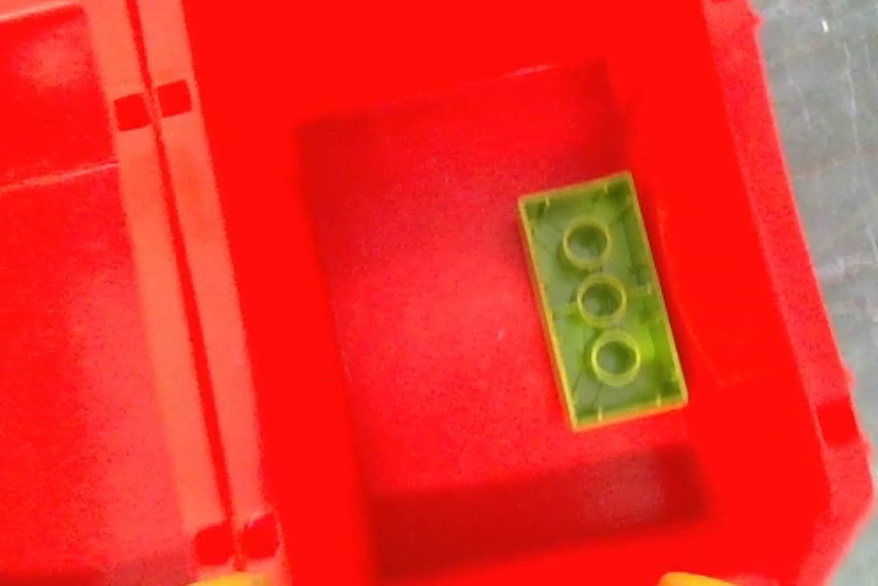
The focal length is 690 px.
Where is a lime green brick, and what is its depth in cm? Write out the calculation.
Location: (607, 326)
Edges: (573, 188), (630, 417)
Size in the image = sqrt((630 - 573)^2 + (417 - 188)^2) = 236 px
Real size: about 6.4 cm
Distance = focal length * real size / size in the image = 690 * 6.4 / 236 = 18.7 cm
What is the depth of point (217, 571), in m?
0.131
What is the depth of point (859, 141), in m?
0.209
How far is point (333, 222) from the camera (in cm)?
21.2
